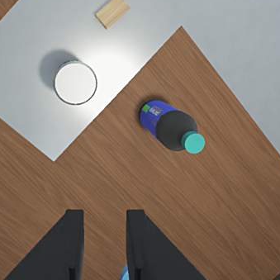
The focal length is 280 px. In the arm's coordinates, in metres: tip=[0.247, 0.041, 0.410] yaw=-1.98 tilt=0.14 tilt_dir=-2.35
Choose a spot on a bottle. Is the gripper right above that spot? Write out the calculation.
Bottle: at (171, 126)
Spot straight below the gripper: (76, 95)
Offset right in the picture ≈ 0.148 m
Offset up in the picture ≈ -0.046 m
Picture right, in the arm's axes = (cos(yaw), sin(yaw)) = (cos(-1.98), sin(-1.98)) = (-0.398, -0.917)
Picture up, in the arm's axes = (-sin(yaw), cos(yaw)) = (0.917, -0.398)
Move = offset right * picture right + offset up * picture up = 0.148 * (-0.398, -0.917) + (-0.046) * (0.917, -0.398) = (-0.101, -0.117) m
New position = tip + move = (0.247, 0.041) + (-0.101, -0.117) = (0.146, -0.076) m
Distance to move = sqrt((-0.101)^2 + (-0.117)^2) = 0.155 m
Lined up (within 0.02 m)? 0.155 >= 0.02, so no
